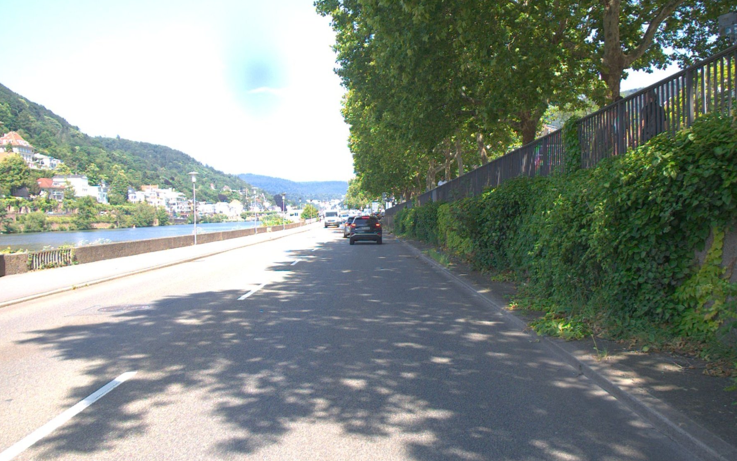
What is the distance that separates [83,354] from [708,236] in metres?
6.92

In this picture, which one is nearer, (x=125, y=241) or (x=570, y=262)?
(x=570, y=262)

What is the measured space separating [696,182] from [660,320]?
1.77 meters

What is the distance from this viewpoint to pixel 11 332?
384 inches

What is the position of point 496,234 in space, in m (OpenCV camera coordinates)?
(2.83, 0.08, 14.73)

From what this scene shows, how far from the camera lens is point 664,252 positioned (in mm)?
7074

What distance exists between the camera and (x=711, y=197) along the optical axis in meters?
5.95

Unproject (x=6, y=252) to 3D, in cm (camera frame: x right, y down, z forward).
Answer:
(-1030, 59, 1925)

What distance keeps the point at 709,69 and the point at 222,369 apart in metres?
5.88

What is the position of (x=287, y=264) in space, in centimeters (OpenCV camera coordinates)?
(-263, 105, 2172)

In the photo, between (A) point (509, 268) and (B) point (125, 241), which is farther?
(B) point (125, 241)

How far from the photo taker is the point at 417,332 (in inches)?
353

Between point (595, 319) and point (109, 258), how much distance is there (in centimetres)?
2192

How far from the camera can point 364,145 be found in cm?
6466

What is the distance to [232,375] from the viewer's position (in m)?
6.49

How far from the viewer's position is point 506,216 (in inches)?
561

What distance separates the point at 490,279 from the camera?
14.8 meters

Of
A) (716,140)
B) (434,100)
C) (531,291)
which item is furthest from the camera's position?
(434,100)

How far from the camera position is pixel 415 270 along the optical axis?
62.5 ft

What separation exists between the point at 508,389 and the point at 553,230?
4144 mm

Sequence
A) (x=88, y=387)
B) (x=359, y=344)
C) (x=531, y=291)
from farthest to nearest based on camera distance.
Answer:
(x=531, y=291) → (x=359, y=344) → (x=88, y=387)

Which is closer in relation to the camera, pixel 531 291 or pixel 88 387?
pixel 88 387

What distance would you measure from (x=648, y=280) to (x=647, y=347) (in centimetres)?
94
